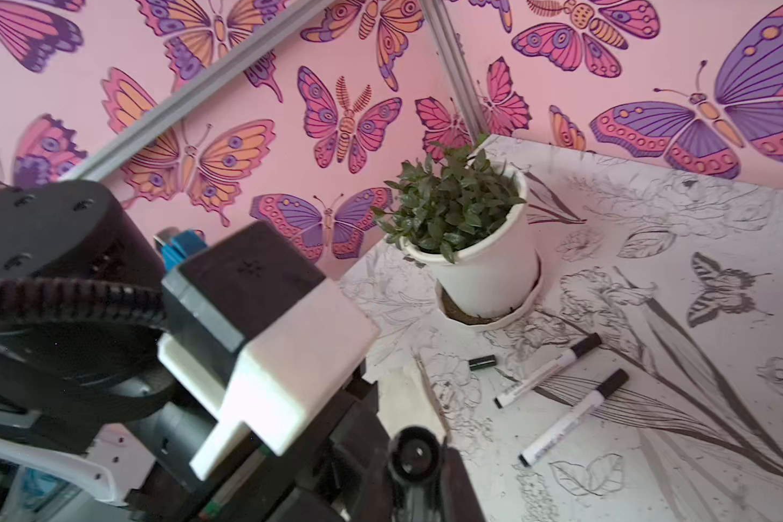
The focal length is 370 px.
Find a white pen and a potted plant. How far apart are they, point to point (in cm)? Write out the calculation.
White pen: pixel (592, 342), depth ≈ 41.2 cm
Potted plant: pixel (455, 225), depth ≈ 43.0 cm
Gap in the image plane ≈ 19.7 cm
Depth gap = 43.0 - 41.2 = 1.8 cm
Distance = √(gap in the image plane² + depth gap²) = √(19.7² + 1.8²) = 19.8 cm
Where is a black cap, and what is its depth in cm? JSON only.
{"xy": [617, 377], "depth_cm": 37.6}
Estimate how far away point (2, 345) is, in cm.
11.8
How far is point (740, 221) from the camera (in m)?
0.427
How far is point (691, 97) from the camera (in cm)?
46.1
